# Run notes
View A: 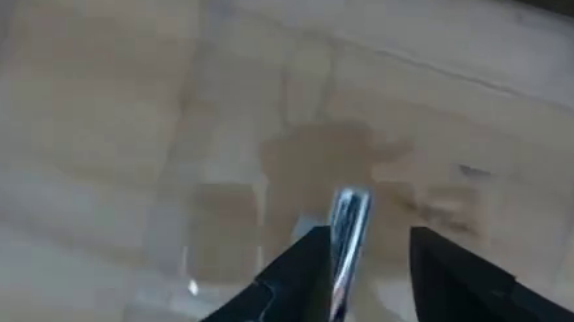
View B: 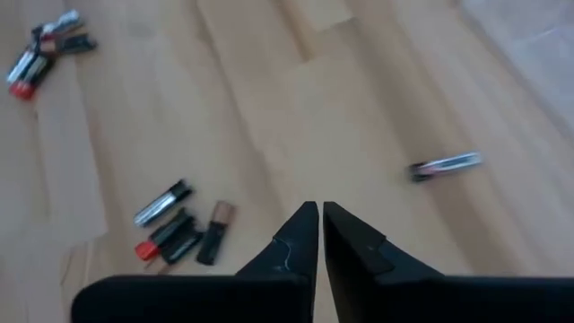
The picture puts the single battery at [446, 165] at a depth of 22.2 cm.
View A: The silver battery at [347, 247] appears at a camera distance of 14.4 cm.
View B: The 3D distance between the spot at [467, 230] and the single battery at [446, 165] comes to 5.0 cm.
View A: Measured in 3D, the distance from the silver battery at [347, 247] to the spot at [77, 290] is 10.2 cm.
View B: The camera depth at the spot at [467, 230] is 21.5 cm.
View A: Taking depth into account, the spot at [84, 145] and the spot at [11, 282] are 5.8 cm apart.
